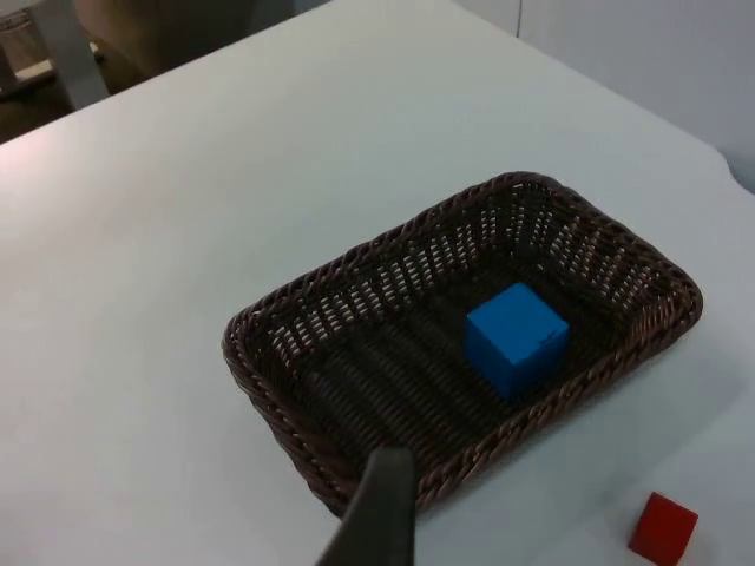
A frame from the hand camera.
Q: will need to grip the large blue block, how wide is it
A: around 2.7 in
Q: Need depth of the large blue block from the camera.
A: around 18.9 in
